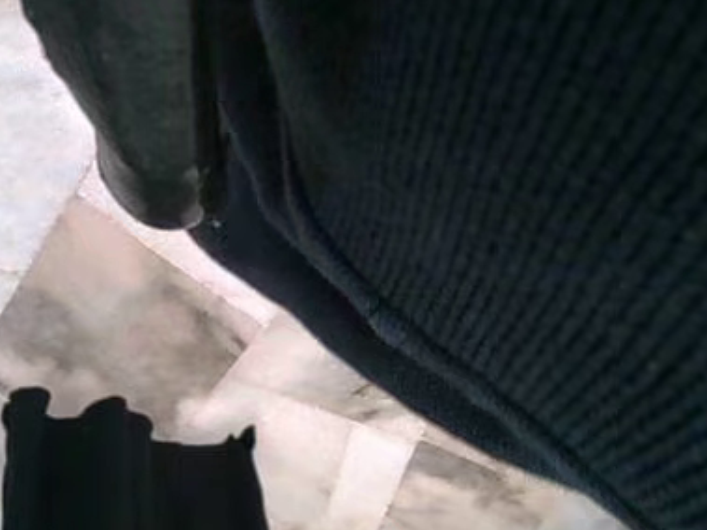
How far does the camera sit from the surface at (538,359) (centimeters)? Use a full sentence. From where the picture was taken, the surface at (538,359) is about 6.5 cm away.
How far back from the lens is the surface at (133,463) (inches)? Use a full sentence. The surface at (133,463) sits 32.9 in from the camera.
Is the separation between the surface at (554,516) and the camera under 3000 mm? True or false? True.
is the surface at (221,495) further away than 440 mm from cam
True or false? True.
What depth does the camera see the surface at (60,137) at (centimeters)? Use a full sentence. The surface at (60,137) sits 77.6 cm from the camera.
